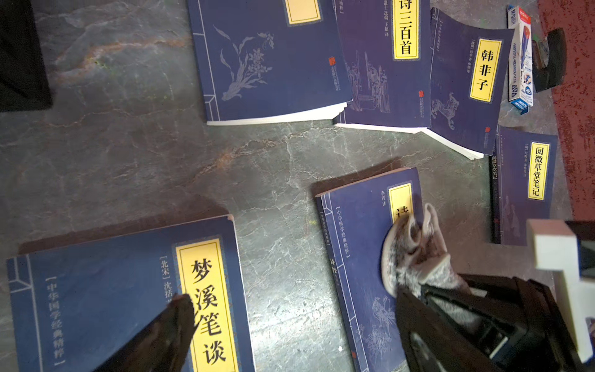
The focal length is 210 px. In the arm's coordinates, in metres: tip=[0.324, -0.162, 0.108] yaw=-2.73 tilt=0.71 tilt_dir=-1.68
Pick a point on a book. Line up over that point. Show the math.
Book: pixel (273, 74)
Spot straight below the gripper: (251, 260)
Error right in the image: about 0.012 m
Error up in the image: about 0.155 m
Image right, in the arm's axes = (cos(yaw), sin(yaw)) = (cos(-2.73), sin(-2.73)) = (-0.916, -0.400)
Image up, in the arm's axes = (-sin(yaw), cos(yaw)) = (0.400, -0.916)
Move = error right * image right + error up * image up = 0.012 * (-0.916, -0.400) + 0.155 * (0.400, -0.916) = (0.051, -0.147) m
Target = tip + move = (0.324, -0.162) + (0.051, -0.147) = (0.375, -0.309) m
Length of the move = sqrt(0.051^2 + (-0.147)^2) = 0.156 m
Already lined up (within 0.02 m)? 0.156 >= 0.02, so no
